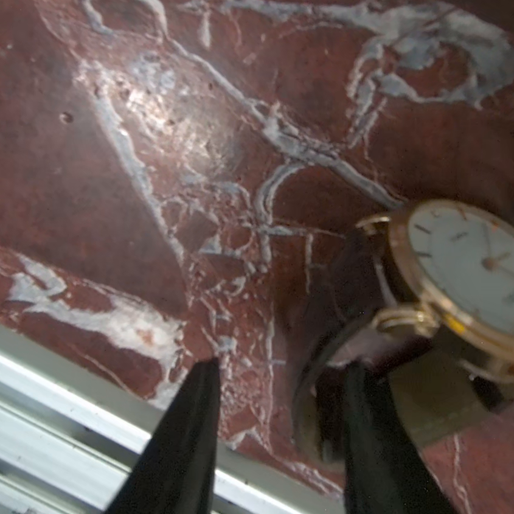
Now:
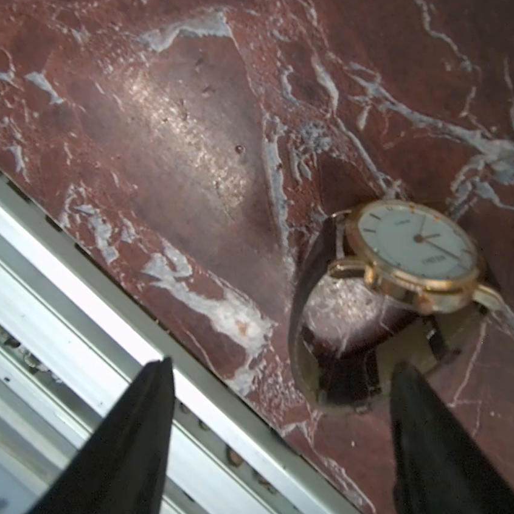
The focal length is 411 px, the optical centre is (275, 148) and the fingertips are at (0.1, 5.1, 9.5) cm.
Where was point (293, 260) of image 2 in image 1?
[178, 241]
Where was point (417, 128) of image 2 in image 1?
[280, 23]
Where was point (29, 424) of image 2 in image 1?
out of view
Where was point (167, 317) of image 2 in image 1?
[57, 344]
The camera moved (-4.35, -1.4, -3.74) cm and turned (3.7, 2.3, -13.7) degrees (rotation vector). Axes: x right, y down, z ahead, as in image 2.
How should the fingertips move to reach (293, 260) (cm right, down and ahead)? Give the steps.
Match in image 1: (178, 241)
Lens distortion: small
With the camera's turn undone = (178, 241) rotated by (-3.7, -2.3, 13.7) degrees = (136, 242)
Disparity in x = 136 - 293 = -157 px
Pixels from centre = 136 - 275 = -139 px
Depth = (focal length × move right - pixels from centre × move ahead) / disparity = (411 × (-4.35) - (-139) × (-3.74)) / (-157) = (-1787.85 - 519.86) / (-157) = -2307.71 / (-157) = 14.7 cm
Right of the camera ≈ 0.6 cm
Down from the camera ≈ 3.7 cm
From the fingertips = (right, down, depth) - fingertips = (0.6, 3.7, 14.7) - (0.1, 5.1, 9.5) = (0.5, -1.4, 5.2) cm
Between the fingers? no
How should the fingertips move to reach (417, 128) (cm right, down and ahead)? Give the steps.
Match in image 1: (280, 23)
Lens distortion: small
With the camera's turn undone = (280, 23) rotated by (-3.7, -2.3, 13.7) degrees = (290, 54)
Disparity in x = 290 - 417 = -127 px
Pixels from centre = 290 - 275 = 15 px
Depth = (focal length × move right - pixels from centre × move ahead) / disparity = (411 × (-4.35) - 15 × (-3.74)) / (-127) = (-1787.85 - (-56.1)) / (-127) = -1731.75 / (-127) = 13.6 cm
Right of the camera = (x - centre x) × depth / focal length = (417 - 275) × 13.6 / 411 = 4.7 cm
Down from the camera = (y - centre y) × depth / focal length = (128 - 148) × 13.6 / 411 = -0.7 cm
From the fingertips = (right, down, depth) - fingertips = (4.7, -0.7, 13.6) - (0.1, 5.1, 9.5) = (4.6, -5.8, 4.1) cm
Between the fingers? no
